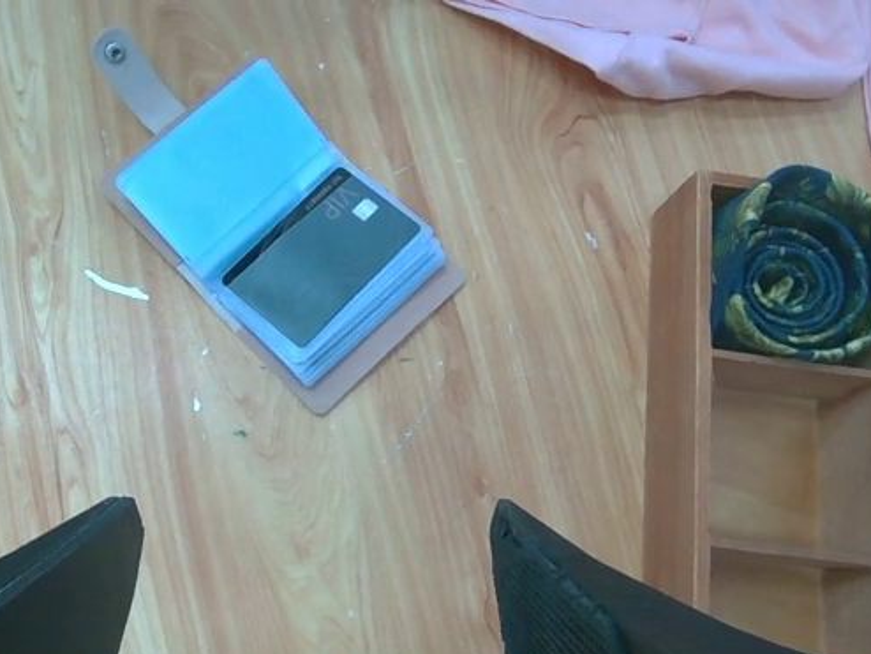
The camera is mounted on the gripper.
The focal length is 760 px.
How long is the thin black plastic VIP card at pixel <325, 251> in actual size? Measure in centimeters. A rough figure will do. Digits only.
8
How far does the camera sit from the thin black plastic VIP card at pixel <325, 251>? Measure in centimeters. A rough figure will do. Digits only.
36
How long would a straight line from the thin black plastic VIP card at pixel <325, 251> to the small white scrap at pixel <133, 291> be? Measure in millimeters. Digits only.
96
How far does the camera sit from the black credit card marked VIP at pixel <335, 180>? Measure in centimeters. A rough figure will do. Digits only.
37
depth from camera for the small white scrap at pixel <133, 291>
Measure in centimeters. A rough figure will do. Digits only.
37
